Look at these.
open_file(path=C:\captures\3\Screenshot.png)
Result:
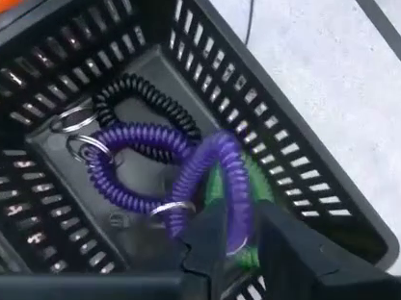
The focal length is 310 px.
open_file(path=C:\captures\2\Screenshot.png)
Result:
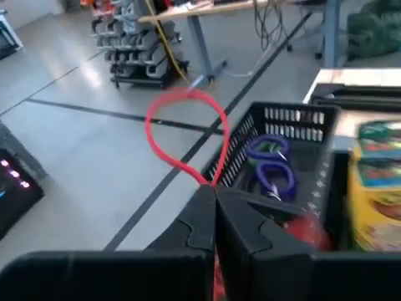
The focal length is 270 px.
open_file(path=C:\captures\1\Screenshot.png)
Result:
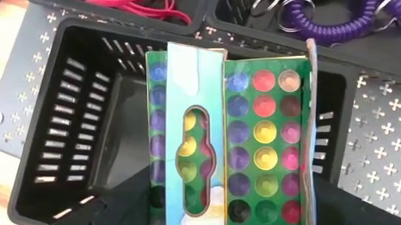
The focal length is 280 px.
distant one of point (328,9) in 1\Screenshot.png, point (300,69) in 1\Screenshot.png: point (328,9) in 1\Screenshot.png
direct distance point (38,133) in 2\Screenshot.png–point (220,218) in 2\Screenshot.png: 352.4 centimeters
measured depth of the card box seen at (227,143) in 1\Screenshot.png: 8.3 centimeters
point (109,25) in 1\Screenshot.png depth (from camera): 14.8 centimeters
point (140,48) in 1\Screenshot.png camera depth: 15.8 centimeters
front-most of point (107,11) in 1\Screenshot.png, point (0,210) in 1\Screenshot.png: point (107,11) in 1\Screenshot.png
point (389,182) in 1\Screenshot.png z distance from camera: 16.7 centimeters
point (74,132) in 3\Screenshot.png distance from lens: 16.2 centimeters
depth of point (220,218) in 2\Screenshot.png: 8.5 centimeters
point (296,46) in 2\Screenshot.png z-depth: 282.2 centimeters
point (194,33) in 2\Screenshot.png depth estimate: 255.4 centimeters
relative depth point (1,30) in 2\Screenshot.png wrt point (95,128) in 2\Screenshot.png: 317.7 centimeters
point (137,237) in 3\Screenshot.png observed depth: 16.1 centimeters
